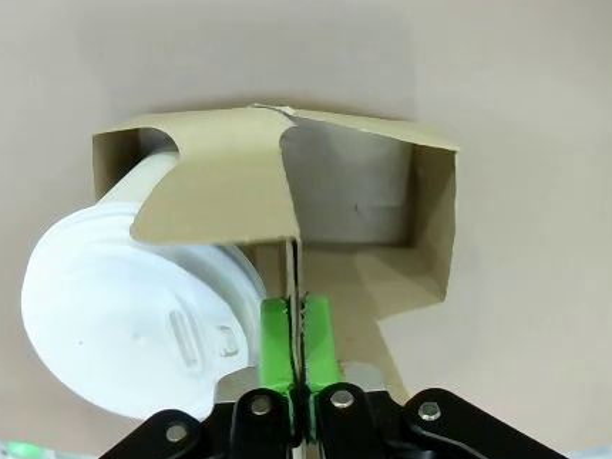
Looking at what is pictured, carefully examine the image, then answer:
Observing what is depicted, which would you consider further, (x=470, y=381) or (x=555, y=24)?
(x=470, y=381)

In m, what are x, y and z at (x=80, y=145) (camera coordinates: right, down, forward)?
(-0.148, -0.055, 0.315)

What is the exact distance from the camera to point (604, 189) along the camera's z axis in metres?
0.344

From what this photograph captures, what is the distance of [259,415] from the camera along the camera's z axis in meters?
0.104

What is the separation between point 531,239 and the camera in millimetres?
352

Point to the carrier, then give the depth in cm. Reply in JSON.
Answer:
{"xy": [416, 216], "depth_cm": 33.9}

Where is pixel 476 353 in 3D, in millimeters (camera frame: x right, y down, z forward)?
(132, 96, 379)

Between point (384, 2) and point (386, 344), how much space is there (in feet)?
0.777

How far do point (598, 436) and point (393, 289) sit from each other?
0.308 meters

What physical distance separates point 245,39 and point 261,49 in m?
0.012

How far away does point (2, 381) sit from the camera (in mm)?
369

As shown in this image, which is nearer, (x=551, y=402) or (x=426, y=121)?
(x=426, y=121)

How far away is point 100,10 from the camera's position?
11.37 inches

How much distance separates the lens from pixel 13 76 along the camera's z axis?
0.974 ft

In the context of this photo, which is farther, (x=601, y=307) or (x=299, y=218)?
(x=601, y=307)

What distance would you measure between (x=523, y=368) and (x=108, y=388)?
334 millimetres

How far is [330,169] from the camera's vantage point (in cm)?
32.9

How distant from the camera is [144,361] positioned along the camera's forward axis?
0.540 feet
